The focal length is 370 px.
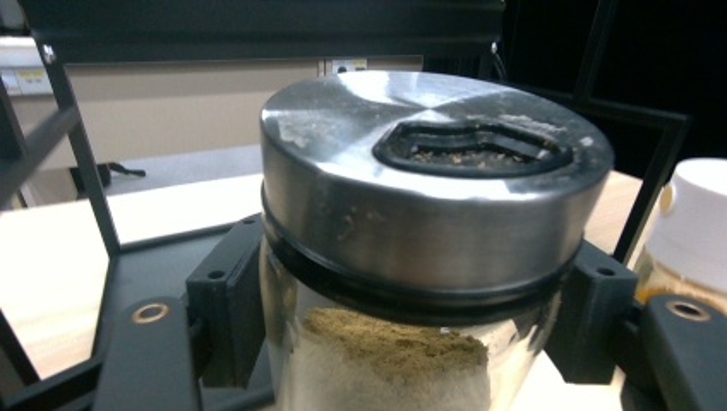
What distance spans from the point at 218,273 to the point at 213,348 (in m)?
0.015

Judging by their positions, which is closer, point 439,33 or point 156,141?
point 439,33

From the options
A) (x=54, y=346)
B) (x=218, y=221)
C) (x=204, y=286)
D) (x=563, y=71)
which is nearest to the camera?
(x=204, y=286)

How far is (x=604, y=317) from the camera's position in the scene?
7.1 cm

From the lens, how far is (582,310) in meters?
0.072

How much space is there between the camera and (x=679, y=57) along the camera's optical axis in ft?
2.896

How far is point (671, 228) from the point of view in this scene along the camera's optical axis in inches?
7.35

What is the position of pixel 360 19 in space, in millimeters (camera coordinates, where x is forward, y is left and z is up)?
(287, 1, 144)

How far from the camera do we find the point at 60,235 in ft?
1.164

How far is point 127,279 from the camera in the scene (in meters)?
0.279

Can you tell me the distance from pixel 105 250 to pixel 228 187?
0.163 meters

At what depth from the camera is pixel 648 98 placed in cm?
95.5

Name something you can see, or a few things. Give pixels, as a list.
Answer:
- spice jar (412, 283)

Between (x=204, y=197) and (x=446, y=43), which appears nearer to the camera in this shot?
(x=446, y=43)

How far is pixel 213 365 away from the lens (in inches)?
2.88

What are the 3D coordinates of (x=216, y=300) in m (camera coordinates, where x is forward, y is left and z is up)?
(0.069, 0.027, -0.017)

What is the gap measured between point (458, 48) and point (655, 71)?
0.914 meters

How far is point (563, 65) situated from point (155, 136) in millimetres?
1480
